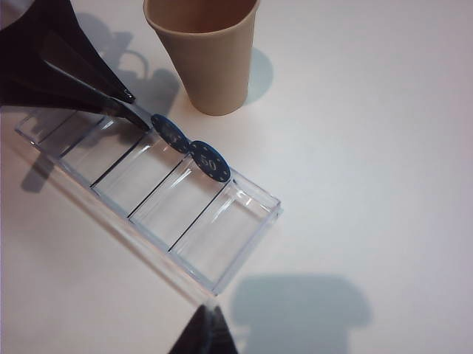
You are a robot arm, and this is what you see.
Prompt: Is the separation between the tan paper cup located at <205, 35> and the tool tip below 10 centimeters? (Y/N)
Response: N.

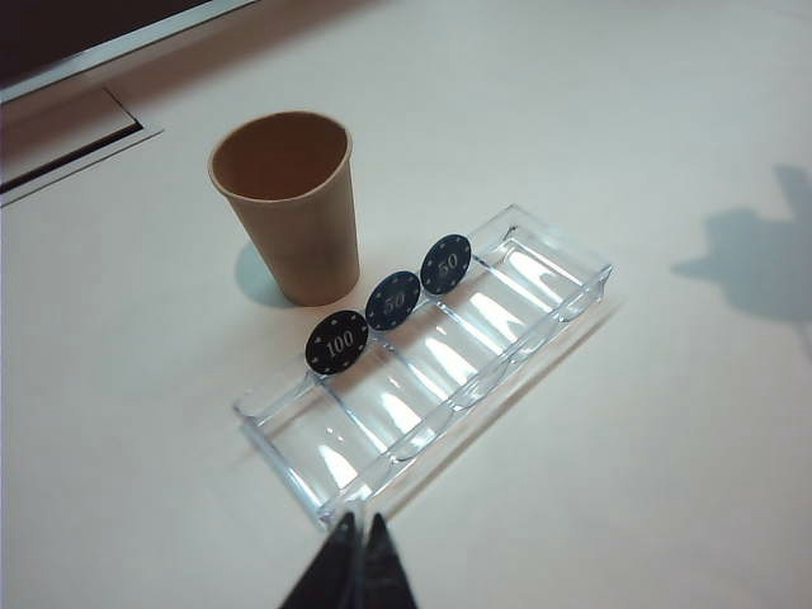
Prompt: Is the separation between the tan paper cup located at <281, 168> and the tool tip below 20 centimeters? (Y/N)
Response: N.

